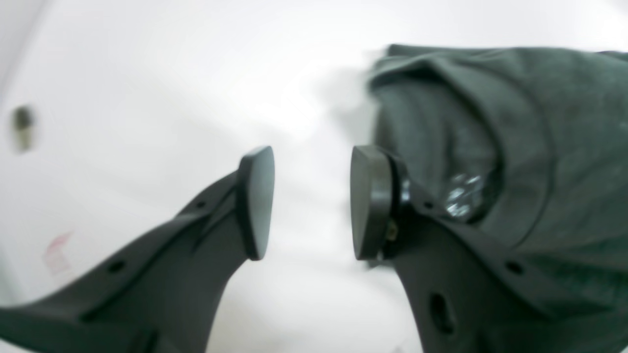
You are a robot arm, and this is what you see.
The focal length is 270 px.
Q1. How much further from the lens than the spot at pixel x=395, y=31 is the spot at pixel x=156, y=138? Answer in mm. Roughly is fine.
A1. Approximately 80 mm.

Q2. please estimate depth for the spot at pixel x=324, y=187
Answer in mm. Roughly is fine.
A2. Approximately 227 mm.

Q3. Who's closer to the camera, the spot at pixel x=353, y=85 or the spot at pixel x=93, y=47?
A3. The spot at pixel x=353, y=85.

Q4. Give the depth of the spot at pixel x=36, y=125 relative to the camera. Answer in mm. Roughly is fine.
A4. Approximately 352 mm.

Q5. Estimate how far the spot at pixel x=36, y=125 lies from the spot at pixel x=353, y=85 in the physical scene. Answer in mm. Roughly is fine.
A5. Approximately 430 mm.

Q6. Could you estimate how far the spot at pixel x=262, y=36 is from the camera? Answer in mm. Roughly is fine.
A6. Approximately 237 mm.

